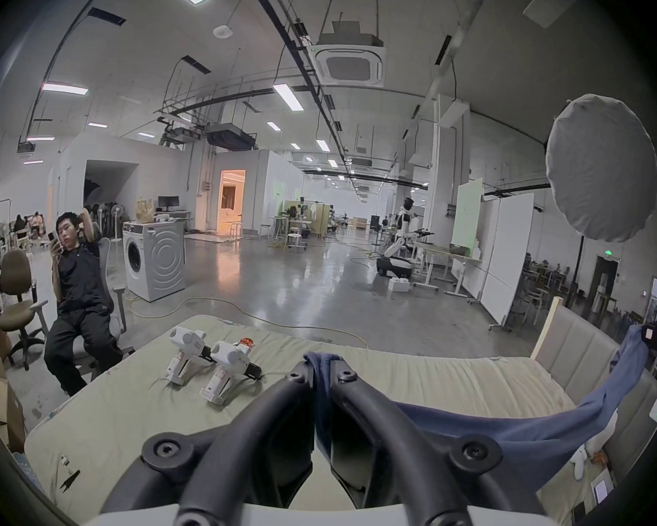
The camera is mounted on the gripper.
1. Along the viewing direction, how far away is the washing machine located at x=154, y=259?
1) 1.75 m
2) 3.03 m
1
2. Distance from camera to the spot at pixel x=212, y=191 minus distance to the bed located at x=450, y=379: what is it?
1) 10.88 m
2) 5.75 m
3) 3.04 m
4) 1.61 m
2
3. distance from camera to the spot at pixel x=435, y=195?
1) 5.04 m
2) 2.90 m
1
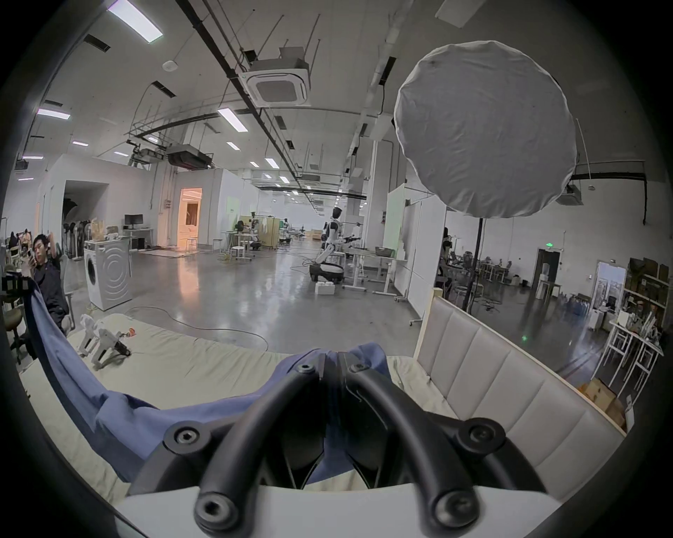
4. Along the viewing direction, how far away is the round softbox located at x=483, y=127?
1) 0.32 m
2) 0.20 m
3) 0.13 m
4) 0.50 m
4
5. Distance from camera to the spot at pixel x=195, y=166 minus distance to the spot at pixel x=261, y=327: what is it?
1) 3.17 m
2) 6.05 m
1
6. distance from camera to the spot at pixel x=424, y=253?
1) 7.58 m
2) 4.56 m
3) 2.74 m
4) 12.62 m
3
